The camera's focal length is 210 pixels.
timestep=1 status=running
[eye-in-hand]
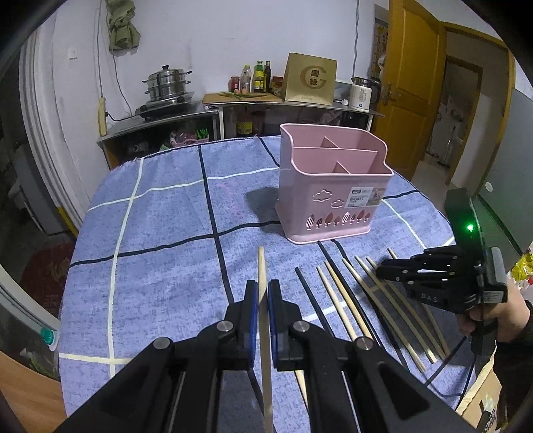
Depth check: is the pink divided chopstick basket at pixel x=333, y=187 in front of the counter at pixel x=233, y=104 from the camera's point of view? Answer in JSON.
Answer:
{"estimate": true}
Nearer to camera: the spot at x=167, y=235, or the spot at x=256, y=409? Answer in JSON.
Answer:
{"estimate": "spot at x=256, y=409"}
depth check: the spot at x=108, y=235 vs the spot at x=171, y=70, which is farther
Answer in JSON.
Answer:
{"estimate": "spot at x=171, y=70"}
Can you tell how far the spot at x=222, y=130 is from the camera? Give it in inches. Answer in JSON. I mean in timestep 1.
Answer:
{"estimate_in": 41.5}
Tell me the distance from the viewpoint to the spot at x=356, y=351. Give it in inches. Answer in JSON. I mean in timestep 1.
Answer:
{"estimate_in": 2.4}
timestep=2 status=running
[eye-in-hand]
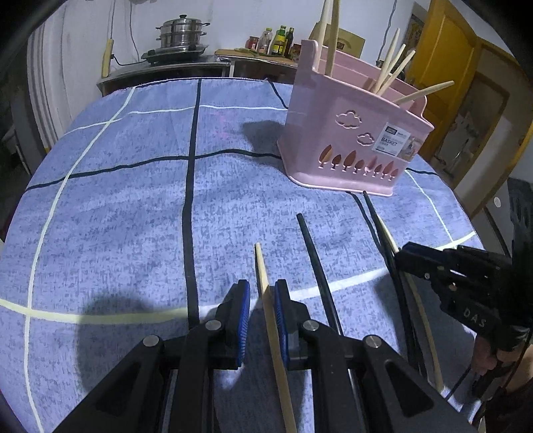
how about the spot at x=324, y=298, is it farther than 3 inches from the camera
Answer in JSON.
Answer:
{"estimate": true}
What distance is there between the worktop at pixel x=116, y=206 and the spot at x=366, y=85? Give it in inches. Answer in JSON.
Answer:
{"estimate_in": 10.3}
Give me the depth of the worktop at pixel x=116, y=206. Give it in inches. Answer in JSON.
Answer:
{"estimate_in": 5.5}
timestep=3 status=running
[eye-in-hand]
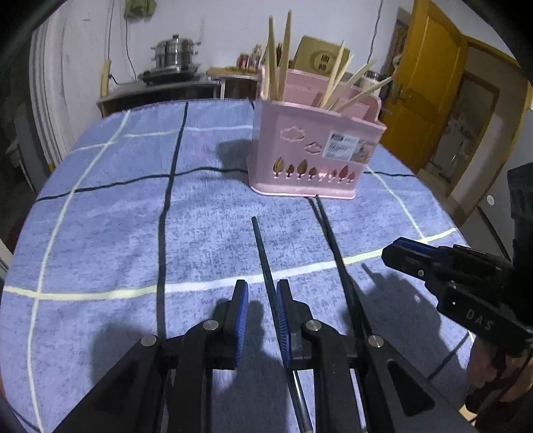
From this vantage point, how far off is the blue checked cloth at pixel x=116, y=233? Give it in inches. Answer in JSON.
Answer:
{"estimate_in": 6.5}
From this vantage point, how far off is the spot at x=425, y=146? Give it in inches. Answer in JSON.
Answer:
{"estimate_in": 54.0}
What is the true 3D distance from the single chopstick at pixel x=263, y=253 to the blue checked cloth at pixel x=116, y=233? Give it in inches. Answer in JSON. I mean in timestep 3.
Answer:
{"estimate_in": 5.8}
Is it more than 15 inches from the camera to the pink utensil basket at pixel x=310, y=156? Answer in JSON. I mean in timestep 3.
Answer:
{"estimate": false}
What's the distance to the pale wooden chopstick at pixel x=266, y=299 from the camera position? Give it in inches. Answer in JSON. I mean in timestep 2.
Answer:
{"estimate_in": 4.9}
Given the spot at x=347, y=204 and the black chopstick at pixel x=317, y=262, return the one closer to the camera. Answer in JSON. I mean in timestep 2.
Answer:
{"estimate": "black chopstick at pixel x=317, y=262"}
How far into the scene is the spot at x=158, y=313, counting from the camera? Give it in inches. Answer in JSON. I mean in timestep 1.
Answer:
{"estimate_in": 7.9}
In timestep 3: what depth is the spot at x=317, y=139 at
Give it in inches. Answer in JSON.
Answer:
{"estimate_in": 7.5}
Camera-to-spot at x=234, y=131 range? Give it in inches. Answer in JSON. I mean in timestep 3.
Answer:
{"estimate_in": 13.4}
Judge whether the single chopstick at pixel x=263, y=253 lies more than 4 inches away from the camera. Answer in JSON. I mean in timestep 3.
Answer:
{"estimate": true}
